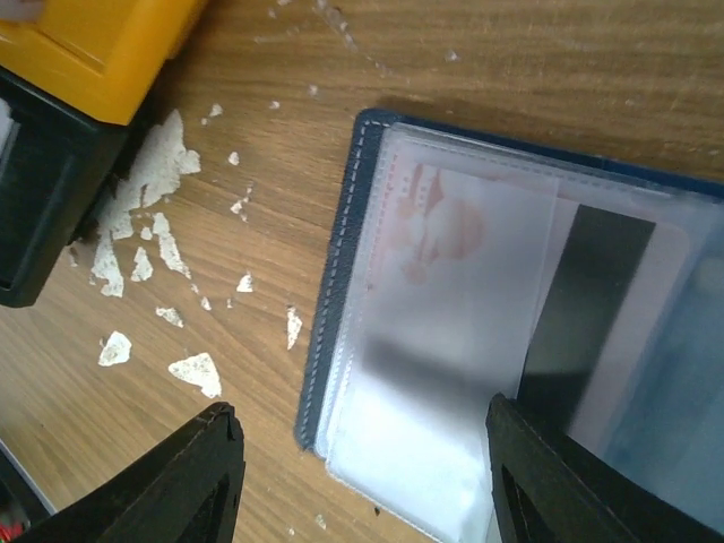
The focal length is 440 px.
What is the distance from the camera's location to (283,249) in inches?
5.49

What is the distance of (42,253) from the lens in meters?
0.17

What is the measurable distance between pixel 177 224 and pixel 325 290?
0.08 metres

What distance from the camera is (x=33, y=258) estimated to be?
0.17 metres

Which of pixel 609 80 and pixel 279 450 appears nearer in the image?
pixel 609 80

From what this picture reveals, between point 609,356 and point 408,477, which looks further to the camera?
point 408,477

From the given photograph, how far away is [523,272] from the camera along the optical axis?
88 mm

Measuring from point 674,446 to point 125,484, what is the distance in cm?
9.1

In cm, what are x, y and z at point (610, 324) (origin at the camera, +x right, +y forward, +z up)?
(4.5, 8.0, -0.9)

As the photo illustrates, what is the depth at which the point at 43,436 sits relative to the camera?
0.29 meters

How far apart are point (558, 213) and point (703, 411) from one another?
0.04m

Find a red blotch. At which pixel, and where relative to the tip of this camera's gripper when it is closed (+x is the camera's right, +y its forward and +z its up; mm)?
[458,232], offset (20, -2, 42)

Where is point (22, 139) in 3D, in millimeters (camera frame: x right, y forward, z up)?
(-103, 131, 40)

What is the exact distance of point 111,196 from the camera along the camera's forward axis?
19.4 cm

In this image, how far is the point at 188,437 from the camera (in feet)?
0.25

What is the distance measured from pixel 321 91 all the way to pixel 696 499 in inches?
4.88

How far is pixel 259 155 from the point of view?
13.9cm

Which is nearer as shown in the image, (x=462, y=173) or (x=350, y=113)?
(x=462, y=173)
